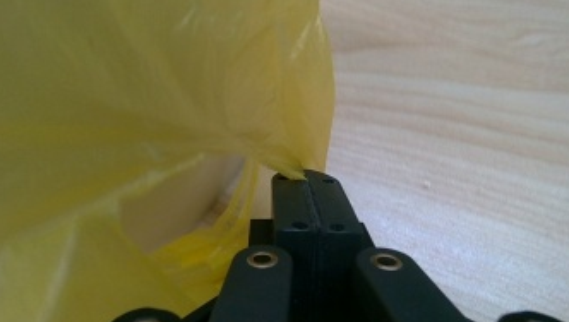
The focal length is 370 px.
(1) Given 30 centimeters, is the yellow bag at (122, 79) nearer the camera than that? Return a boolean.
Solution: true
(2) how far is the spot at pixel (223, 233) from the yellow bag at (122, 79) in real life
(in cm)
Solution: The vector from the yellow bag at (122, 79) to the spot at pixel (223, 233) has a length of 9.2 centimeters.
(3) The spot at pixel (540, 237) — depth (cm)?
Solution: From the lens, the spot at pixel (540, 237) is about 13.5 centimeters away.
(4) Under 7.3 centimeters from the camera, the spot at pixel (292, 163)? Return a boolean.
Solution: false
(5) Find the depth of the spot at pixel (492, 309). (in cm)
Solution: In camera coordinates, the spot at pixel (492, 309) has a depth of 12.3 centimeters.
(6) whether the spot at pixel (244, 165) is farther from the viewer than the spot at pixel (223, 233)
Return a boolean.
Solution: true
